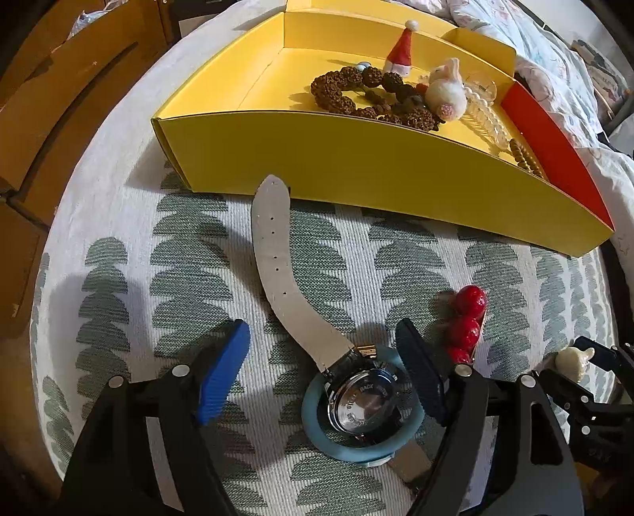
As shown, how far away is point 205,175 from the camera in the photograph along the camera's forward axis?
0.111m

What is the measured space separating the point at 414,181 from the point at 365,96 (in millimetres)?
116

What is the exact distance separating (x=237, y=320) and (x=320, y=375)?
4.6cm

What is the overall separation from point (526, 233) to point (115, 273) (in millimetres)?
258

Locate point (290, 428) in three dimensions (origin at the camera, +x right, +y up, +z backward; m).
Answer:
(-0.014, -0.082, -0.097)

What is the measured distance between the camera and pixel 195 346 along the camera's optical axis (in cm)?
10.4

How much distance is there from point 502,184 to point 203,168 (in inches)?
5.79

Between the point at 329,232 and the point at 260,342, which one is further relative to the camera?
the point at 329,232

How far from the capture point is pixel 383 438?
0.319ft

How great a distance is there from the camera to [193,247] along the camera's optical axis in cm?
11.9

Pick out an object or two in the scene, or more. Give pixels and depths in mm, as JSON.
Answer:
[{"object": "watch", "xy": [362, 401], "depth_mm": 100}]

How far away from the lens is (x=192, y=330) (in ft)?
0.350

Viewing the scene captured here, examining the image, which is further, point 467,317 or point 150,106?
point 150,106

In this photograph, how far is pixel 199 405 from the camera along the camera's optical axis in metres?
0.061

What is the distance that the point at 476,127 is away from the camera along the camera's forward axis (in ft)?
0.561

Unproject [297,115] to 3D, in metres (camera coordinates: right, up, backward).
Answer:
(-0.008, 0.052, -0.078)

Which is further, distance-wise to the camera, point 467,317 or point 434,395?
point 467,317

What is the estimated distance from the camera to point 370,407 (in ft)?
0.331
